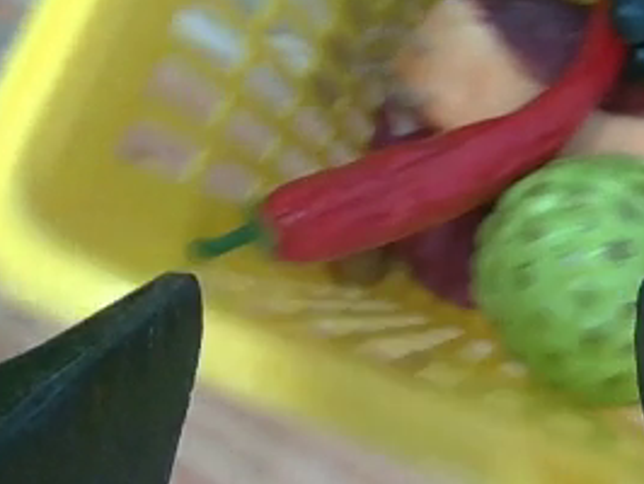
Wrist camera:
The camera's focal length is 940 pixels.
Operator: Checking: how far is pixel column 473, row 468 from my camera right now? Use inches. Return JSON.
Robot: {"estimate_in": 6.7}
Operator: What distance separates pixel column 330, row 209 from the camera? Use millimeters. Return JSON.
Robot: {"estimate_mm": 269}
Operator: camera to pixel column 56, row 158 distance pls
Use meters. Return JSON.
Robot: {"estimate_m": 0.199}
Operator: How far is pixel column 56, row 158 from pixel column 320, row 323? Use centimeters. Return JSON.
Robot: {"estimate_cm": 7.9}
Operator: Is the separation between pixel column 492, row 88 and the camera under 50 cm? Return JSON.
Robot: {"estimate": true}
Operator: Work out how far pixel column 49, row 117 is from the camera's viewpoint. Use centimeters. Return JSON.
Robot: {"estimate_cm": 19.4}
